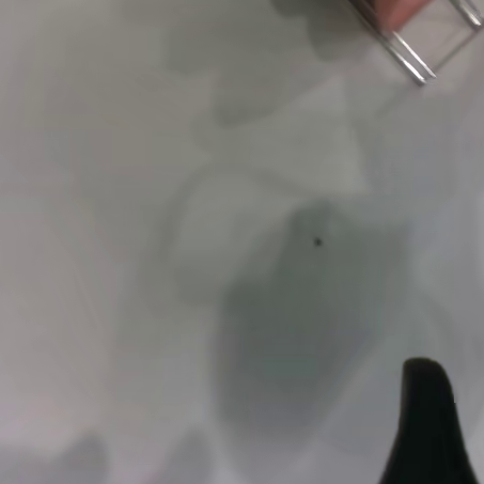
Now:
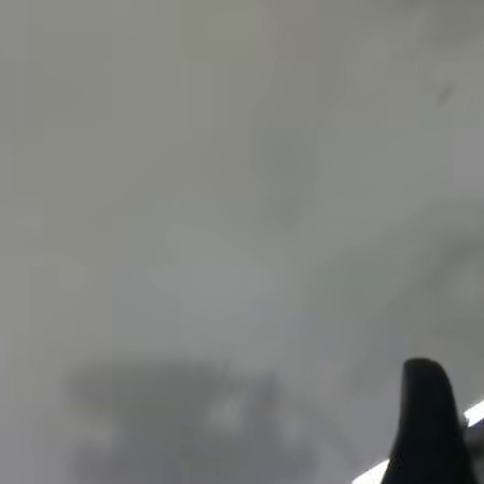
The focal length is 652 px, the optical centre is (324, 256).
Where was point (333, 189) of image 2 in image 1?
[207, 428]
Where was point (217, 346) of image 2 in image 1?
out of view
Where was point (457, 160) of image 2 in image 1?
[361, 318]
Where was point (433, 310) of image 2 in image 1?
out of view
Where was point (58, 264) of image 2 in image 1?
out of view
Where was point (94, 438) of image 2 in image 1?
out of view
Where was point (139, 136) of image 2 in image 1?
out of view
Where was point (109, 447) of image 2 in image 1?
out of view
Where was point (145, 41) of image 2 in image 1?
out of view
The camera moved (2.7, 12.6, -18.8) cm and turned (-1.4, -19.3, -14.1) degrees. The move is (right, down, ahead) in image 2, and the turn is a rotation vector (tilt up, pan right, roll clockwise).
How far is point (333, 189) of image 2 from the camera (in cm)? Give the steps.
In image 1: (207, 428)
Lens distortion: small
With the camera's turn undone = (207, 428) rotated by (1.4, 19.3, 14.1) degrees = (391, 403)
Shift in y = 403 − 189 = 214 px
Pixels from centre = 403 − 256 = 147 px
Depth = (focal length × move down − pixels from centre × move ahead) / shift = (652 × 12.6 − 147 × (-18.8)) / 214 = (8215.2 − (-2763.6)) / 214 = 10978.8 / 214 = 51.3 cm
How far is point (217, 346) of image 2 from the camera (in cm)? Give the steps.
In image 1: out of view, so can't triangulate
Estimated depth ≈ 47.5 cm
